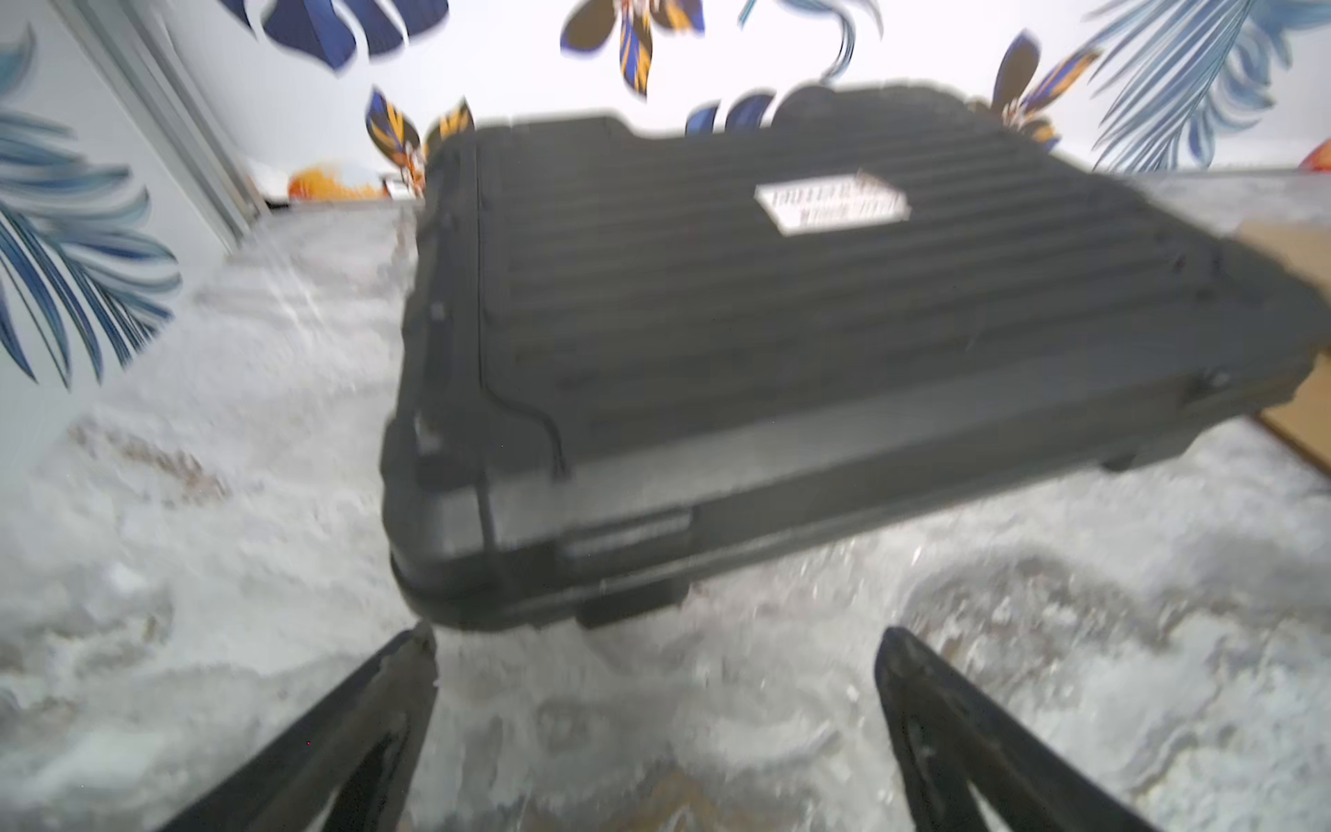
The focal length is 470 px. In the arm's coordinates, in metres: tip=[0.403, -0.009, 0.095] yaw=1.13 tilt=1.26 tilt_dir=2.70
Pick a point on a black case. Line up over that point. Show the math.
Black case: at (686, 394)
Spot straight below the gripper: (654, 746)
Error right in the image ≈ 0.010 m
Error up in the image ≈ 0.072 m
Image right, in the arm's axes = (cos(yaw), sin(yaw)) = (cos(1.13), sin(1.13)) = (0.427, 0.904)
Image up, in the arm's axes = (-sin(yaw), cos(yaw)) = (-0.904, 0.427)
Move = error right × image right + error up × image up = 0.010 × (0.427, 0.904) + 0.072 × (-0.904, 0.427) = (-0.061, 0.040) m
Target = tip + move = (0.403, -0.009) + (-0.061, 0.040) = (0.342, 0.031) m
Distance to move = √((-0.061)² + 0.040²) = 0.073 m
Lined up before moving (within 0.02 m)? 0.073 ≥ 0.02, so no
